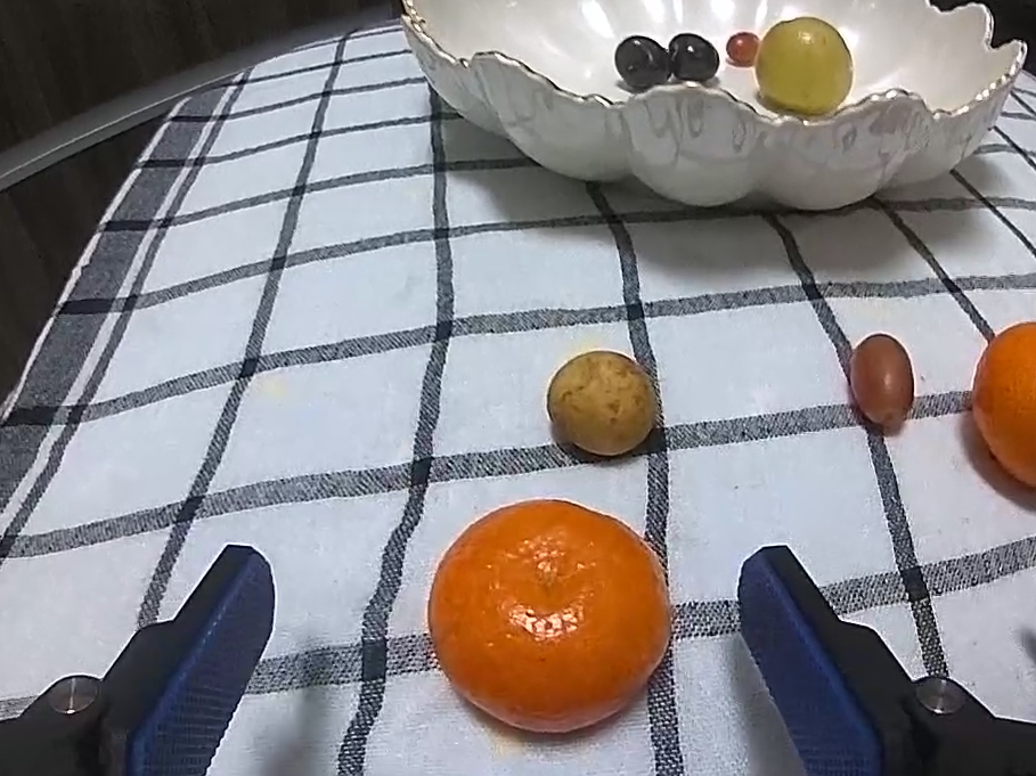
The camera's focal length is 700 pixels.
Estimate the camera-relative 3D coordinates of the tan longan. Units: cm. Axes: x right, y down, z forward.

(2.3, 0.8, 16.5)

